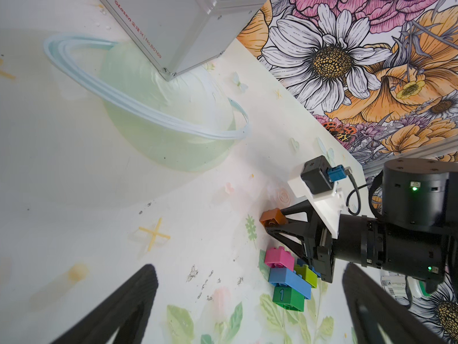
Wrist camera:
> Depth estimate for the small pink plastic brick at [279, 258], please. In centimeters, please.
27.7
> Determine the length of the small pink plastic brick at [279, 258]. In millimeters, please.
43
